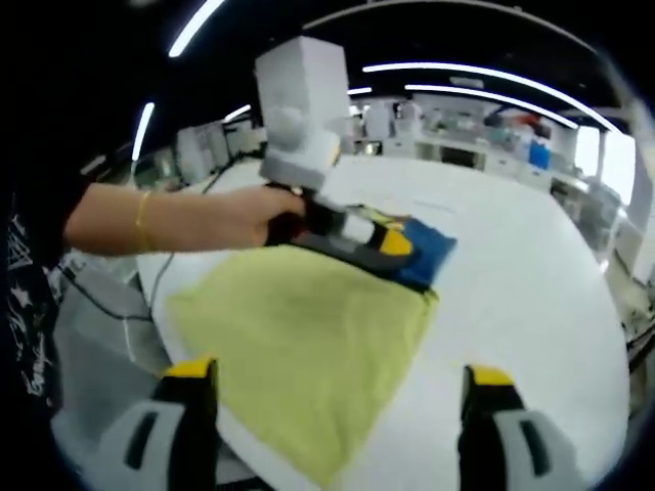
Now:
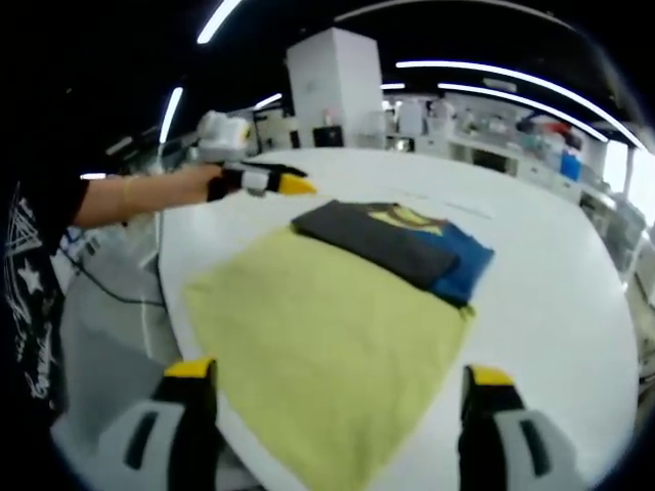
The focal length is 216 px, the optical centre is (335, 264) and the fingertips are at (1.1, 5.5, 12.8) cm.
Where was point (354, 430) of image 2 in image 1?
[333, 412]
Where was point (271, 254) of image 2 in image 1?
[250, 262]
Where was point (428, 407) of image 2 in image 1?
[400, 385]
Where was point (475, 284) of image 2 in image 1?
[437, 271]
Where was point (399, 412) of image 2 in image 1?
[374, 392]
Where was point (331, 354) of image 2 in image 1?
[308, 345]
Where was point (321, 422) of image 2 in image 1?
[304, 407]
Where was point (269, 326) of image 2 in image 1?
[253, 326]
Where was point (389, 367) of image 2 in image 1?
[361, 352]
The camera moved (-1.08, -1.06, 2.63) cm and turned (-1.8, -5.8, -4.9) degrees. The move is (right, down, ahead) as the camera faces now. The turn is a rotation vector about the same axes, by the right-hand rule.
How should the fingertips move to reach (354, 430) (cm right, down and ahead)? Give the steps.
In image 1: (333, 412)
Lens distortion: too large to triangulate
Depth ≈ 13.7 cm
Right of the camera ≈ 1.5 cm
Down from the camera ≈ 13.5 cm
Offset = (right, down, depth) - fingertips = (1.5, 13.5, 13.7) - (1.1, 5.5, 12.8) = (0.4, 8.0, 0.9) cm
If I closed now, would that point be between the fingertips? no
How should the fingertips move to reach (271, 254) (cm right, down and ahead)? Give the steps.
In image 1: (250, 262)
Lens distortion: small
With the camera's turn undone = (250, 262) rotated by (1.8, 5.8, 4.9) degrees = (275, 249)
Shift in y = 249 - 254 = -5 px, too small to triangulate
Depth ≈ 35.4 cm
Right of the camera ≈ -10.8 cm
Down from the camera ≈ -1.8 cm
Offset = (right, down, depth) - fingertips = (-10.8, -1.8, 35.4) - (1.1, 5.5, 12.8) = (-11.9, -7.3, 22.6) cm
If I closed now, would that point be between the fingertips? no
